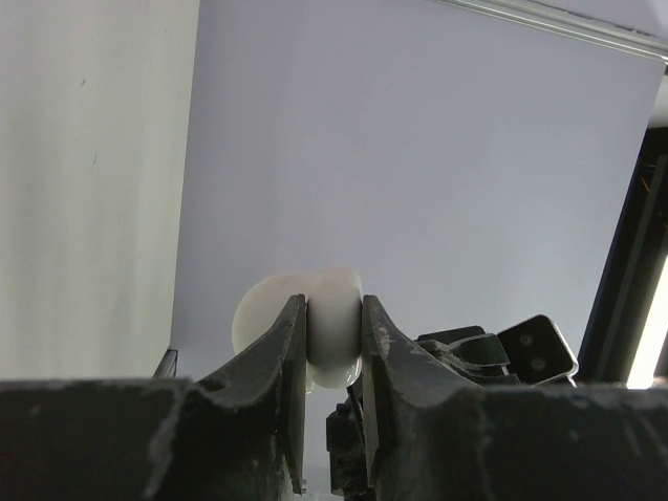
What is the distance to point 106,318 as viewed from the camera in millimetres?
373

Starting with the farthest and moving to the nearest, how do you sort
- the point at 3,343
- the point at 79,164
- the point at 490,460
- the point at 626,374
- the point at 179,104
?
the point at 626,374 > the point at 179,104 > the point at 79,164 > the point at 3,343 > the point at 490,460

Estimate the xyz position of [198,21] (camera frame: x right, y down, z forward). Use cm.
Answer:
(-22.1, -37.5, 66.6)

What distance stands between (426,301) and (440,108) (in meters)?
0.38

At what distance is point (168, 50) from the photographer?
46.9cm

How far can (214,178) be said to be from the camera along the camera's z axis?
28.58 inches

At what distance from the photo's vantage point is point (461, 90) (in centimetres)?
76.2

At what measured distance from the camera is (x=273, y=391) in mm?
69

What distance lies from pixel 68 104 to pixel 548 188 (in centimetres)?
84.4

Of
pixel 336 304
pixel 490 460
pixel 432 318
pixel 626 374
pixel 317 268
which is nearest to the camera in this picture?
pixel 490 460

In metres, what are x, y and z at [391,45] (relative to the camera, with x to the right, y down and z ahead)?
(0.103, -0.366, 0.724)

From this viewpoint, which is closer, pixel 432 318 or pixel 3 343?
pixel 3 343

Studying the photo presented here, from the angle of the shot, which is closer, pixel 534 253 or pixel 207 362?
pixel 207 362

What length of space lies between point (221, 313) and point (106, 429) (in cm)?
78.5

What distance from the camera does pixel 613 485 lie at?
2.9 cm

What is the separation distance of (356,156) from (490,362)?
1.862 ft

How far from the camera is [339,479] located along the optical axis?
0.35 meters

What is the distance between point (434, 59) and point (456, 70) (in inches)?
1.89

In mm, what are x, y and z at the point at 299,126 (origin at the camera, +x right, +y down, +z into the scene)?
(-62, -222, 730)

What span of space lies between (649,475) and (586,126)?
97.0 cm

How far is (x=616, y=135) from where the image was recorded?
835 millimetres

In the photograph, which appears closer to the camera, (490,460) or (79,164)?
(490,460)

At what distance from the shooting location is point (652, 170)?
2.08 meters
